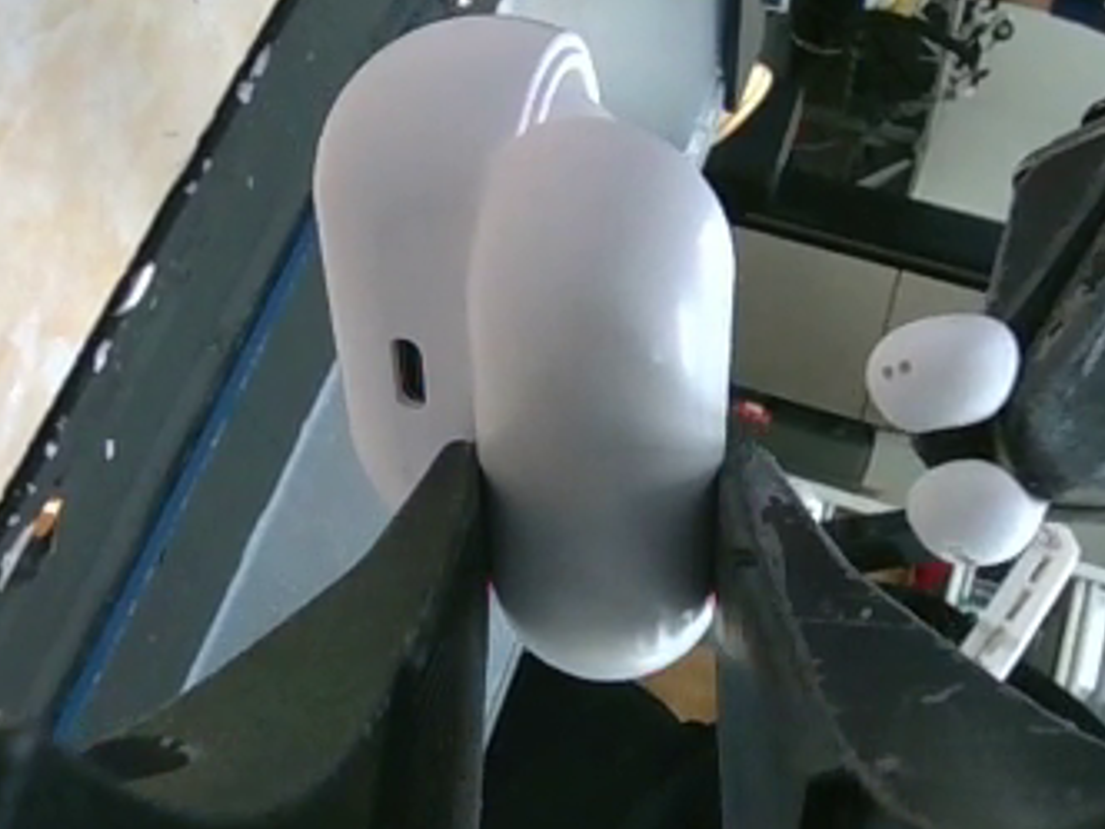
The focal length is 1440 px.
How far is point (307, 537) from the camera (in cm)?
47.6
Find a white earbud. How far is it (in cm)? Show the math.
Pixel: (943, 361)
Endpoints: (935, 316), (952, 428)
Apparent size = √((952 − 935)² + (428 − 316)²) = 113 px
Actual size ≈ 1.4 cm
Depth = focal length × actual size / apparent size = 1440 × 1.4 / 113 = 17.8 cm
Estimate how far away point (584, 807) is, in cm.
105.8
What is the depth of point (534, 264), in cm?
12.1
